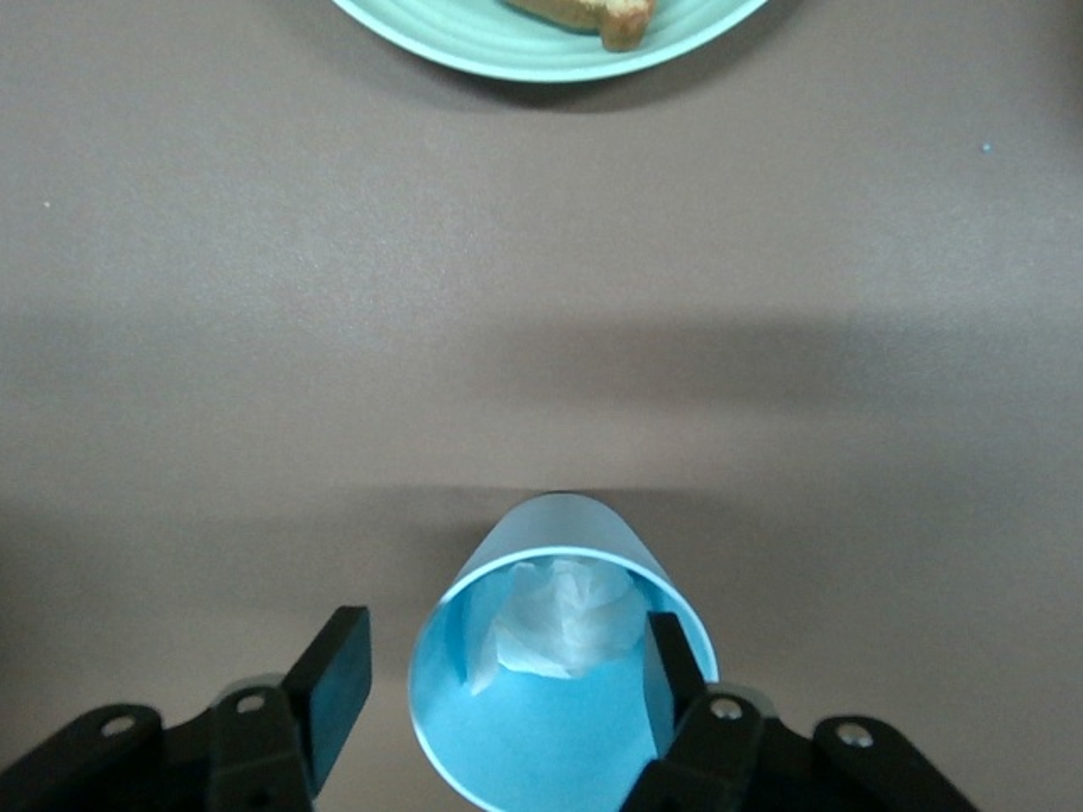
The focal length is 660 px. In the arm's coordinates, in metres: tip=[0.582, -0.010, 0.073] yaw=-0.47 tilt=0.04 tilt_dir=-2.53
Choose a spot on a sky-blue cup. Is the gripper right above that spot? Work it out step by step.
Sky-blue cup: pixel (538, 743)
Spot straight below the gripper: (516, 595)
Offset right in the image: about 0.008 m
Offset up in the image: about -0.033 m
Image right, in the arm's axes = (cos(yaw), sin(yaw)) = (cos(-0.47), sin(-0.47)) = (0.892, -0.453)
Image up, in the arm's axes = (-sin(yaw), cos(yaw)) = (0.453, 0.892)
Move = offset right * image right + offset up * image up = 0.008 * (0.892, -0.453) + (-0.033) * (0.453, 0.892) = (-0.008, -0.033) m
New position = tip + move = (0.582, -0.010) + (-0.008, -0.033) = (0.574, -0.043) m
Distance to move = sqrt((-0.008)^2 + (-0.033)^2) = 0.034 m
Lined up (within 0.02 m)? 0.034 >= 0.02, so no
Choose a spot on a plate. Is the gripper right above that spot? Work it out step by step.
Plate: pixel (483, 38)
Spot straight below the gripper: (516, 595)
Offset right in the image: about -0.006 m
Offset up in the image: about 0.175 m
Image right, in the arm's axes = (cos(yaw), sin(yaw)) = (cos(-0.47), sin(-0.47)) = (0.892, -0.453)
Image up, in the arm's axes = (-sin(yaw), cos(yaw)) = (0.453, 0.892)
Move = offset right * image right + offset up * image up = -0.006 * (0.892, -0.453) + 0.175 * (0.453, 0.892) = (0.074, 0.159) m
New position = tip + move = (0.582, -0.010) + (0.074, 0.159) = (0.656, 0.149) m
Distance to move = sqrt(0.074^2 + 0.159^2) = 0.175 m
Lined up (within 0.02 m)? 0.175 >= 0.02, so no
